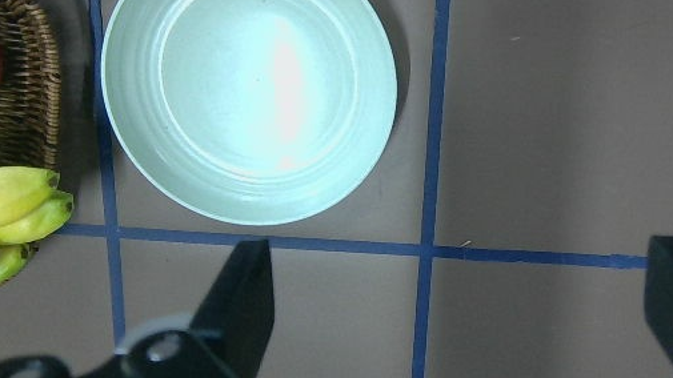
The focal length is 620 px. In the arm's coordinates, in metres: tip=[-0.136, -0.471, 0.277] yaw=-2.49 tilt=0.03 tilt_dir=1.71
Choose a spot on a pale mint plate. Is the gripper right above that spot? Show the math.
Pale mint plate: at (249, 76)
Spot straight below the gripper: (445, 64)
Gap right in the picture ≈ -0.133 m
Gap up in the picture ≈ -0.007 m
Picture right, in the arm's axes = (cos(yaw), sin(yaw)) = (cos(-2.49), sin(-2.49)) = (-0.795, -0.606)
Picture up, in the arm's axes = (-sin(yaw), cos(yaw)) = (0.606, -0.795)
Move = gap right · picture right + gap up · picture up = -0.133 · (-0.795, -0.606) + (-0.007) · (0.606, -0.795) = (0.101, 0.086) m
Target = tip + move = (-0.136, -0.471) + (0.101, 0.086) = (-0.035, -0.385) m
Length of the move = √(0.101² + 0.086²) = 0.133 m
Lined up (within 0.02 m)? 0.133 ≥ 0.02, so no
